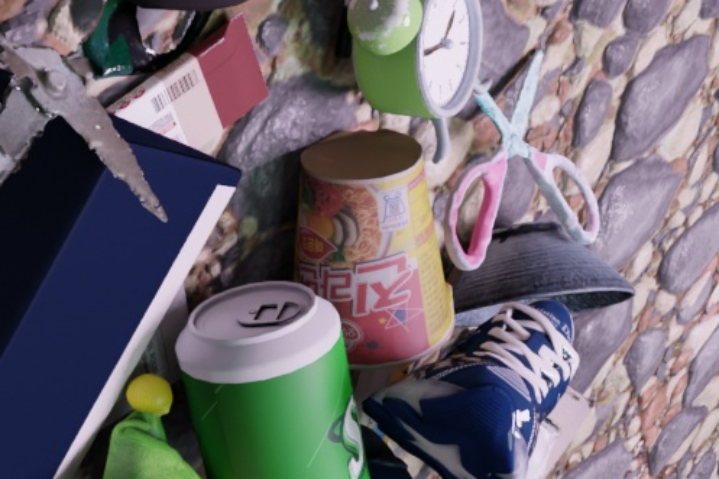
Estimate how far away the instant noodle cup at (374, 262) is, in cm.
75.6
